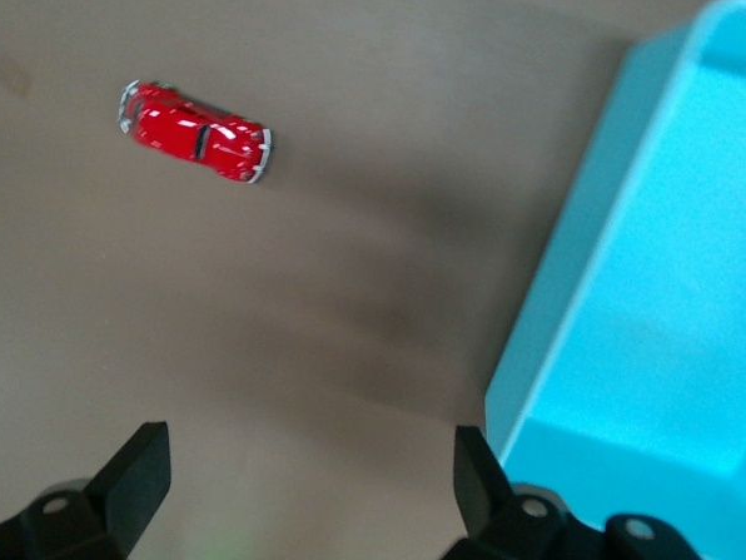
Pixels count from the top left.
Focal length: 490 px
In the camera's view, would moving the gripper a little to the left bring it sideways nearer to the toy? yes
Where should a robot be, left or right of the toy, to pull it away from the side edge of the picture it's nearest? right
